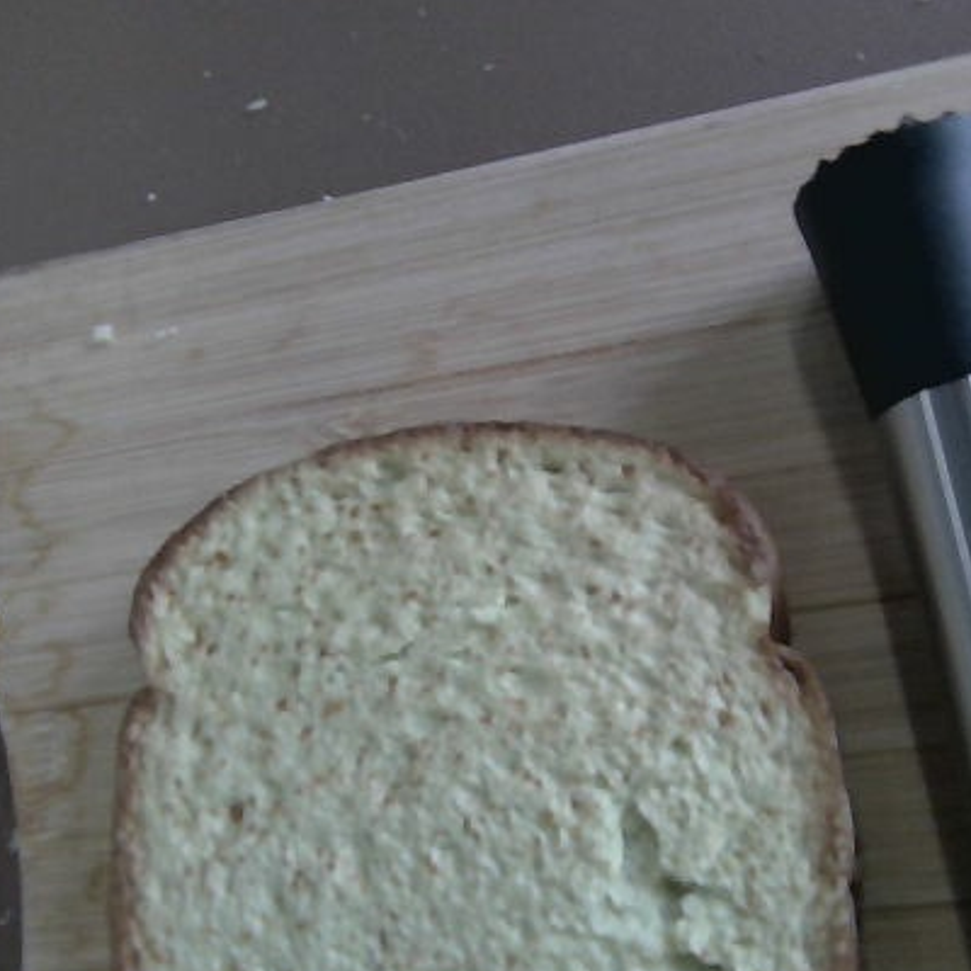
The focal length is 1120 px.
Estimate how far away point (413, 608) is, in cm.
16.7
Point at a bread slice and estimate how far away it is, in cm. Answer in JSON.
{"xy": [481, 836], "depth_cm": 16.0}
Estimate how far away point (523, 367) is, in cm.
19.0
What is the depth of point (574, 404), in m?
0.187
